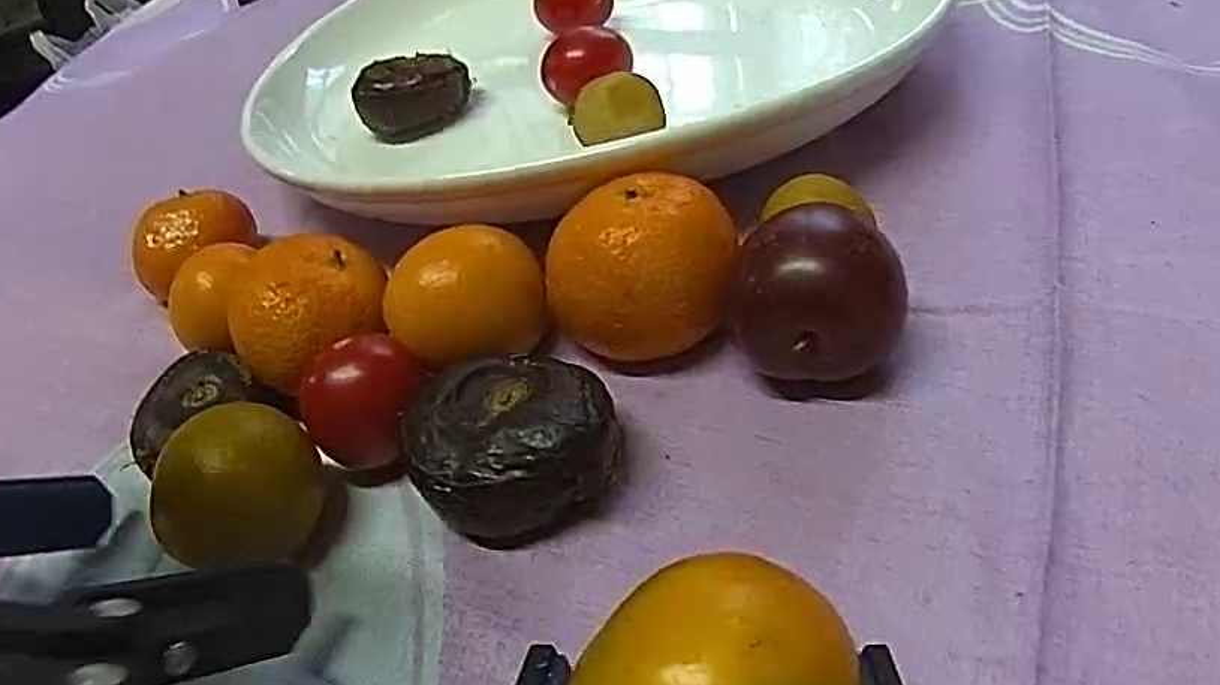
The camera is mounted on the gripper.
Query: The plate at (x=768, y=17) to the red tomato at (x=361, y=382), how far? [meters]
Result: 0.222 meters.
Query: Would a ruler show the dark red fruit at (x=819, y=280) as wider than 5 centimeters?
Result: No.
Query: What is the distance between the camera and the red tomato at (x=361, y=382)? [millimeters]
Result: 190 millimeters.
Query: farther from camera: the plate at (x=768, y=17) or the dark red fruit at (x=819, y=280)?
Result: The plate.
